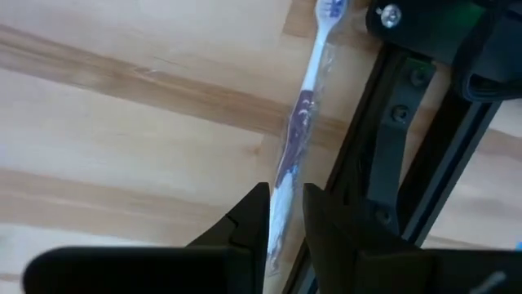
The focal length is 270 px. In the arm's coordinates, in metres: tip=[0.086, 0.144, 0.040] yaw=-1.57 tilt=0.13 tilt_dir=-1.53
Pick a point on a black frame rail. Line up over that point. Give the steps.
Black frame rail: pixel (391, 155)
Where the gripper would land: (267, 148)
Offset right in the image ≈ 0.063 m
Offset up in the image ≈ 0.003 m
Image right, in the arm's axes = (cos(yaw), sin(yaw)) = (cos(-1.57), sin(-1.57)) = (0.001, -1.000)
Image up, in the arm's axes = (-sin(yaw), cos(yaw)) = (1.000, 0.001)
Move = offset right × image right + offset up × image up = 0.063 × (0.001, -1.000) + 0.003 × (1.000, 0.001) = (0.003, -0.063) m
Target = tip + move = (0.086, 0.144) + (0.003, -0.063) = (0.089, 0.081) m
Length of the move = √(0.003² + (-0.063)²) = 0.063 m
Lined up before the move (within 0.02 m)? 0.063 ≥ 0.02, so no
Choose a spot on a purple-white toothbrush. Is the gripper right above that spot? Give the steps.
Purple-white toothbrush: pixel (298, 130)
Where the gripper would land: (267, 148)
Offset right in the image ≈ 0.018 m
Offset up in the image ≈ 0.011 m
Image right, in the arm's axes = (cos(yaw), sin(yaw)) = (cos(-1.57), sin(-1.57)) = (0.001, -1.000)
Image up, in the arm's axes = (-sin(yaw), cos(yaw)) = (1.000, 0.001)
Move = offset right × image right + offset up × image up = 0.018 × (0.001, -1.000) + 0.011 × (1.000, 0.001) = (0.011, -0.018) m
Target = tip + move = (0.086, 0.144) + (0.011, -0.018) = (0.097, 0.126) m
Length of the move = √(0.011² + (-0.018)²) = 0.021 m
Lined up (within 0.02 m)? 0.021 ≥ 0.02, so no
